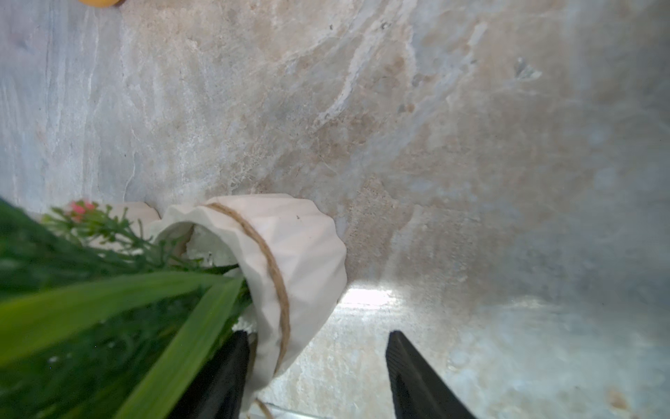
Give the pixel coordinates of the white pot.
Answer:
(289, 250)

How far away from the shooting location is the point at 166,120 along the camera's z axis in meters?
0.248

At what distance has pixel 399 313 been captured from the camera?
16.2cm

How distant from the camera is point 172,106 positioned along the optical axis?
24.3cm

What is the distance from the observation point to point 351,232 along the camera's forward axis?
17.1cm

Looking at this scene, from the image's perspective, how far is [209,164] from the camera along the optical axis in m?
0.226

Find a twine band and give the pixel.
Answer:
[275,275]

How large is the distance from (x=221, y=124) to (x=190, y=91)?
0.053m

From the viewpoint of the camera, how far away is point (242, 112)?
20.6 centimetres

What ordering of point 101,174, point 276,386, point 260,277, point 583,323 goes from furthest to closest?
point 101,174 → point 276,386 → point 583,323 → point 260,277

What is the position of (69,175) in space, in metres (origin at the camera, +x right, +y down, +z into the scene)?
(-0.366, -0.047, 0.343)

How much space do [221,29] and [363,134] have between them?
0.163 m

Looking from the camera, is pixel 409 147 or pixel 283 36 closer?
pixel 409 147

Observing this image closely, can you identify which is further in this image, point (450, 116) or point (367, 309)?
point (367, 309)

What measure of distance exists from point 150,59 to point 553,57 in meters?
0.341

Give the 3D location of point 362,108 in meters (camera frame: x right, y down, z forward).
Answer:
(0.029, -0.065, 0.163)

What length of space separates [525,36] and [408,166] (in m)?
0.085

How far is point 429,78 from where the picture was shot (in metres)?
0.146

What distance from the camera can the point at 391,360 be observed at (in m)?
0.090
